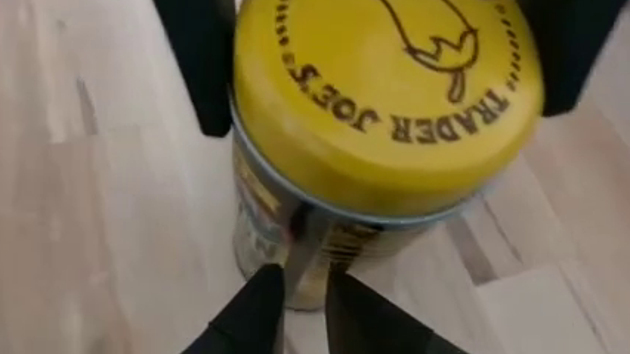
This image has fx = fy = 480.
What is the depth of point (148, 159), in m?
0.18
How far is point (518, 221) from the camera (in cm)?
18.0
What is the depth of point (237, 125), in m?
0.08
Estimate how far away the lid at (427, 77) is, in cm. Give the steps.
True size ~ 4.5 cm
Endpoints: (234, 77), (540, 77)
Apparent size = 540 - 234 = 306 px
Depth = focal length * true size / apparent size = 480 * 4.5 / 306 = 7.1 cm
